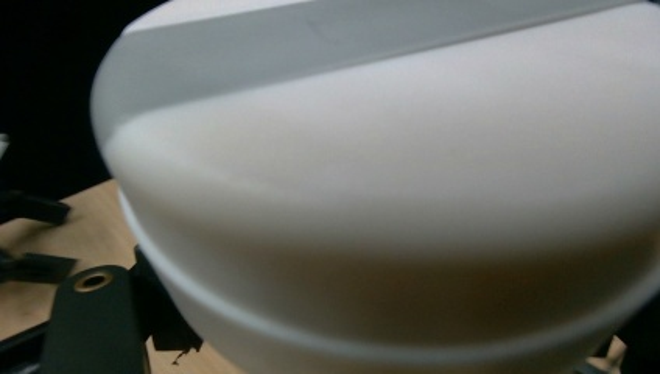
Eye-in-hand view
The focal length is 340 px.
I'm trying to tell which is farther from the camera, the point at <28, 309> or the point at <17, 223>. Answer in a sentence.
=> The more distant is the point at <17, 223>.
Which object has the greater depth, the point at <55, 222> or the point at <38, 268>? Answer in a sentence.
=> The point at <55, 222> is deeper.
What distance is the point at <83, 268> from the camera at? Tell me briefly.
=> Around 31.4 cm.
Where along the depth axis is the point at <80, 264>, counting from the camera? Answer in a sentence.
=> That's 31.9 cm.
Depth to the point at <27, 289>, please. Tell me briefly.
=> 29.5 cm or so.
